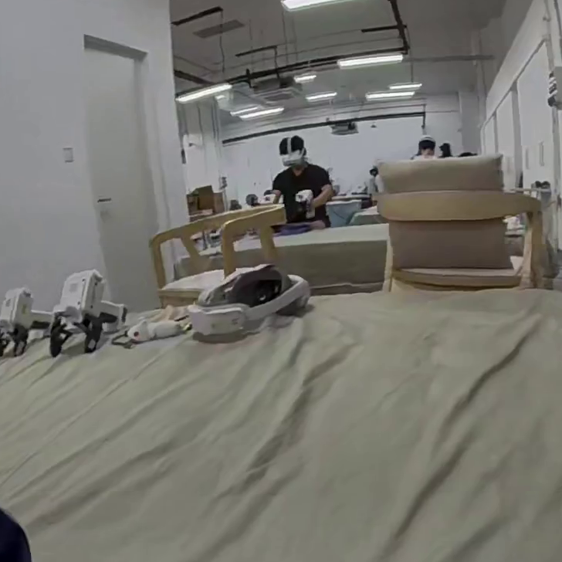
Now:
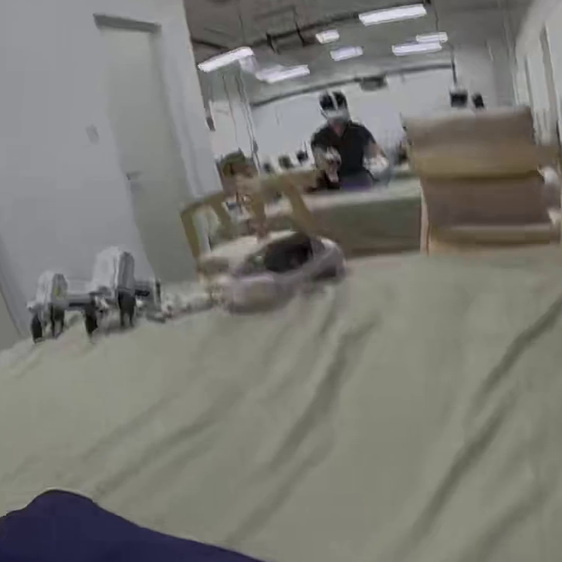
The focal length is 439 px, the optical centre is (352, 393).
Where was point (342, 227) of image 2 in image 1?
[305, 266]
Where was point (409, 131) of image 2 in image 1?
[382, 174]
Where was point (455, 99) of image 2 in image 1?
[423, 146]
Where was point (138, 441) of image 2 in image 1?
[103, 461]
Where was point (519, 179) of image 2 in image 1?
[484, 225]
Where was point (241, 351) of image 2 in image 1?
[207, 379]
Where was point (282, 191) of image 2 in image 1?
[251, 226]
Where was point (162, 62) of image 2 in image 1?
[143, 90]
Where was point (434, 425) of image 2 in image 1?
[400, 452]
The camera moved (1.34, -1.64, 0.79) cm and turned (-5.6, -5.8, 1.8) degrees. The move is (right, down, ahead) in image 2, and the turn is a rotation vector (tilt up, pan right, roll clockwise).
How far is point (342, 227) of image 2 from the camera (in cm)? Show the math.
In image 1: (305, 266)
Lens distortion: too large to triangulate
Depth ≈ 207.0 cm
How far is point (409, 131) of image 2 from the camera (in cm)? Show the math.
In image 1: (382, 174)
Lens distortion: too large to triangulate
Depth ≈ 122.4 cm
